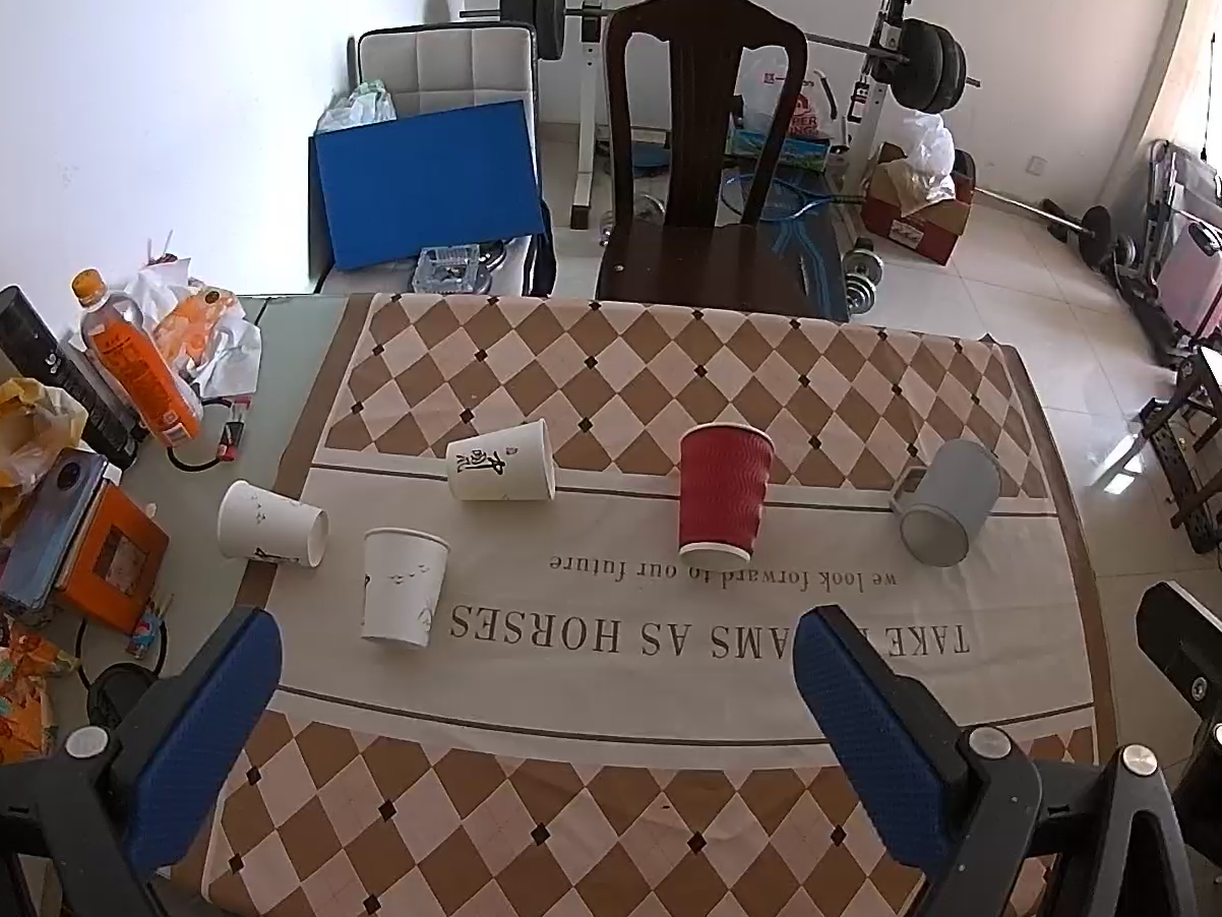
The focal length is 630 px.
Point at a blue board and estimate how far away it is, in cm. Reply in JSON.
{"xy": [452, 176], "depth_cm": 118.1}
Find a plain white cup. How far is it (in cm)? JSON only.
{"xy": [503, 465], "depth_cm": 53.7}
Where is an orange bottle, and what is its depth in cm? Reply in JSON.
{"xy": [113, 327], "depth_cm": 48.8}
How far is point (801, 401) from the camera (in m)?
0.639
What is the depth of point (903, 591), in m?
0.504
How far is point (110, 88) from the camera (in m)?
0.537
